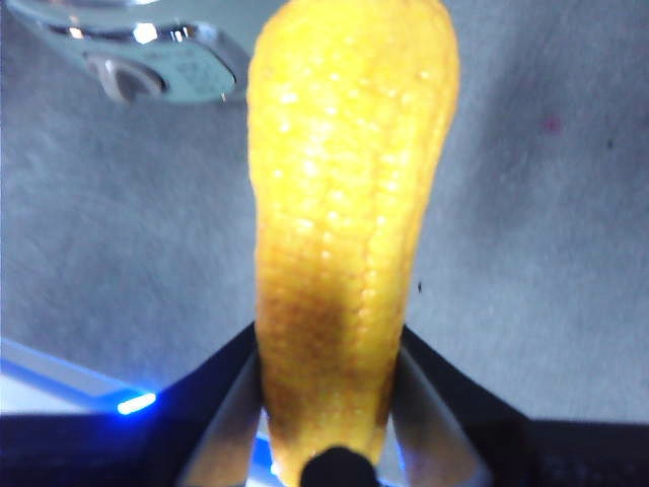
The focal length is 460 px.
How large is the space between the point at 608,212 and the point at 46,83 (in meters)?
0.417

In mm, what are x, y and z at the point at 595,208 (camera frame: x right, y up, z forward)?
(169, 22, 295)

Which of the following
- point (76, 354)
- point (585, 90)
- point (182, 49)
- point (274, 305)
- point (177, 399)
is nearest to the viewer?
point (177, 399)

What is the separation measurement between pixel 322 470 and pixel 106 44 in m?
0.226

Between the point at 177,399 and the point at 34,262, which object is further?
the point at 34,262

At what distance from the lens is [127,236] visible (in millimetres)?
342

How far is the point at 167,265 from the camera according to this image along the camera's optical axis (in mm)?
337

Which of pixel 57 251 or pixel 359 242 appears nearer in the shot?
pixel 359 242

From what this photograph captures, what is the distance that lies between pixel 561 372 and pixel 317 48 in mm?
285

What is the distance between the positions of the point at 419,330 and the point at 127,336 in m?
0.213

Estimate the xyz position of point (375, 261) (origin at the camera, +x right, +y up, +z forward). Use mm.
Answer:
(9, -4, 94)

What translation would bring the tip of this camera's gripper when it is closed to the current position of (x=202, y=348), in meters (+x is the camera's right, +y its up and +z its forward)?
(-0.094, -0.051, 0.197)

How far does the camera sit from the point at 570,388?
0.964 ft

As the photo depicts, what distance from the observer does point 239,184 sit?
33.1cm

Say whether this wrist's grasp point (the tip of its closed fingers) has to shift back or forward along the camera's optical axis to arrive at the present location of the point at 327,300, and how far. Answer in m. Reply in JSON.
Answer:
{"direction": "back", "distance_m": 0.039}

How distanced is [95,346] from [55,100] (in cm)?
19.1

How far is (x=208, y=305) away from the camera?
332 millimetres

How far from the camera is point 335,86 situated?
0.085 meters

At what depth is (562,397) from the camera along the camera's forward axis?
29.4cm

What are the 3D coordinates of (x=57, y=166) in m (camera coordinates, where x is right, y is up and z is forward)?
(-0.211, 0.058, 0.352)

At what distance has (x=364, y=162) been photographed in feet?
0.290

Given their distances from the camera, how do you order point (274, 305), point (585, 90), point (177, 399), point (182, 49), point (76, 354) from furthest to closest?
point (76, 354)
point (585, 90)
point (182, 49)
point (274, 305)
point (177, 399)

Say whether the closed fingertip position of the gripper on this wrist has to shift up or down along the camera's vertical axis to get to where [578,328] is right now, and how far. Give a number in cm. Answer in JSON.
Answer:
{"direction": "down", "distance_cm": 2.9}

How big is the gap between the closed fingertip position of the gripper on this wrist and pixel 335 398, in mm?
33

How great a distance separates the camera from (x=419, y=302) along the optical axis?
30.9 centimetres

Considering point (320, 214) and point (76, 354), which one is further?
point (76, 354)

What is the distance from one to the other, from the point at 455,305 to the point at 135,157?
256 millimetres
